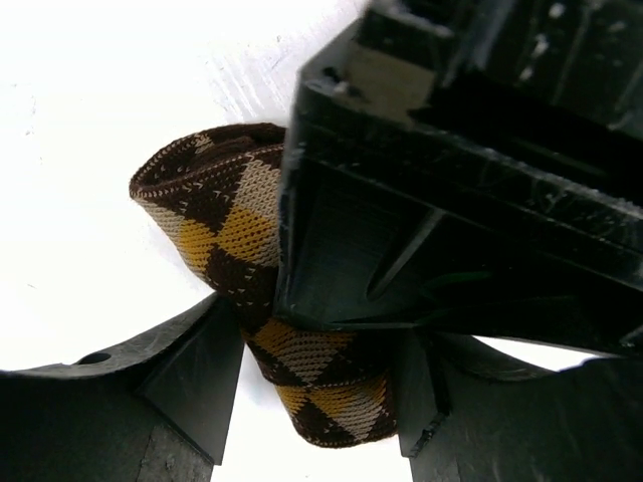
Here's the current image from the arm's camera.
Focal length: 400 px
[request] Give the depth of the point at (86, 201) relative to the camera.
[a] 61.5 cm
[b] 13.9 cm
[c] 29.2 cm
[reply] b
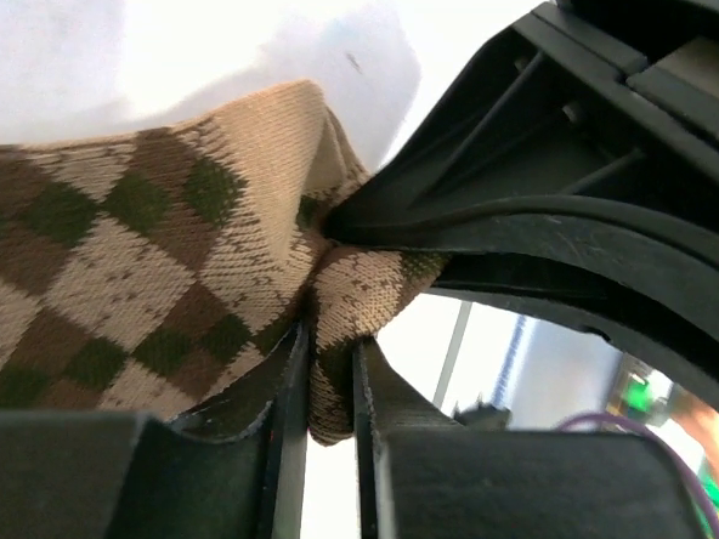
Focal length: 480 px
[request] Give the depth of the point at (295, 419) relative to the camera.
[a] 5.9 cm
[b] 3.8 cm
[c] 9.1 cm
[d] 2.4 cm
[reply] c
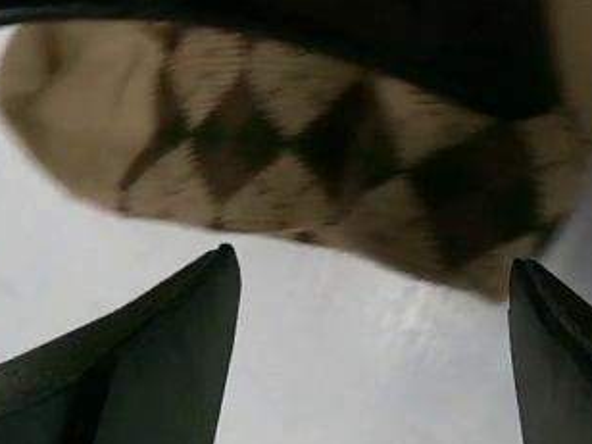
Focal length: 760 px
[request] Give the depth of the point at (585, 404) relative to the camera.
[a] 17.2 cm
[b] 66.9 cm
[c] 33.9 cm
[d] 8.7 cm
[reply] d
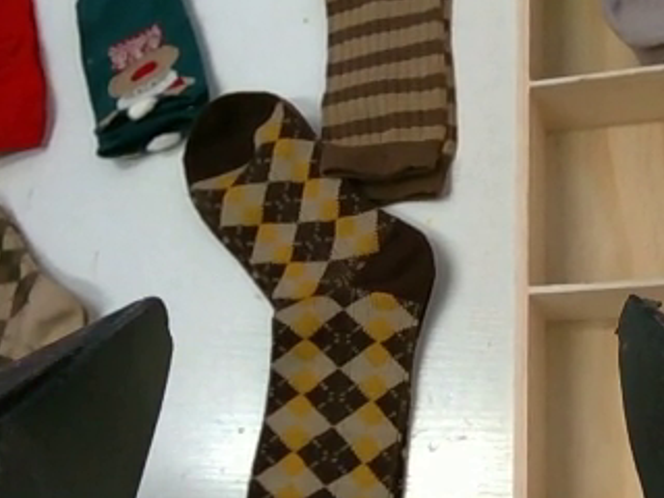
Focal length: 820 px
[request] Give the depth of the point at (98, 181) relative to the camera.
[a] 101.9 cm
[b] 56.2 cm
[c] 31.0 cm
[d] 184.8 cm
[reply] b
